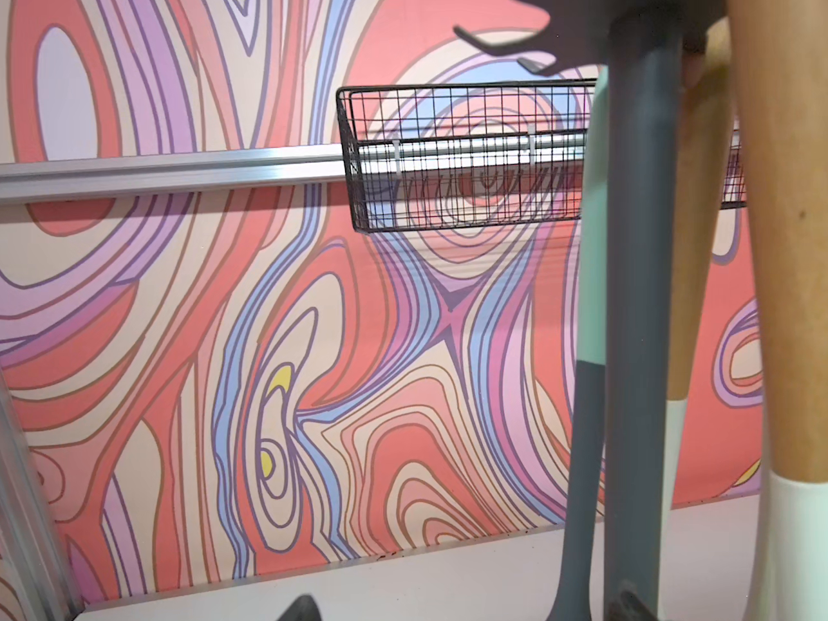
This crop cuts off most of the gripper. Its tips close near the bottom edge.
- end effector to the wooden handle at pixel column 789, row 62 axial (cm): 3.8
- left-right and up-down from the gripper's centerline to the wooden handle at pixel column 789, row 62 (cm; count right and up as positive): (6.3, 10.1)
